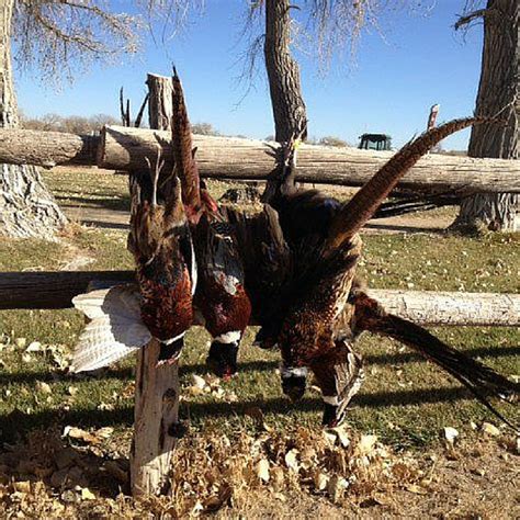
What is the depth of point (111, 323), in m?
1.90
